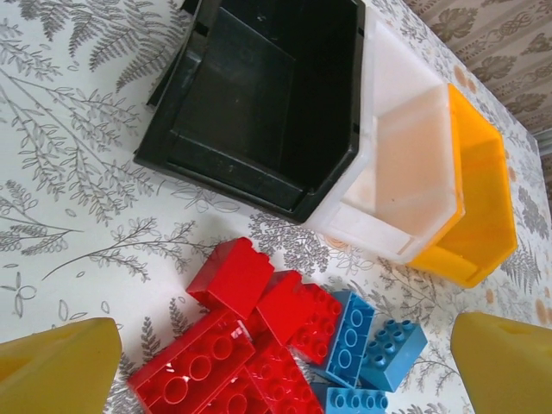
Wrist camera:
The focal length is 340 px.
(1) gripper cam: up or down to line up with the black container located at x=255, y=122?
Solution: up
(2) How far laterally do the gripper fingers have to travel to be aligned with the orange-yellow bin located at x=481, y=241? Report lengths in mm. No need to be exact. Say it as you would aloud.
Solution: right by two hundred eighteen millimetres
(3) The black container located at x=255, y=122 sits on which side of the fingers, left or right?
Solution: left
(4) what's the forward distance to the black container located at x=255, y=122 from the fingertips along the tool axis
Report lengths in mm. No need to be exact. Say it as you would aloud.
Solution: two hundred five millimetres
(5) What is the remaining forward travel for the fingers to reach the orange-yellow bin located at x=481, y=241? Report lengths in mm. No need to be exact. Say it as you would aloud.
Solution: two hundred forty-two millimetres
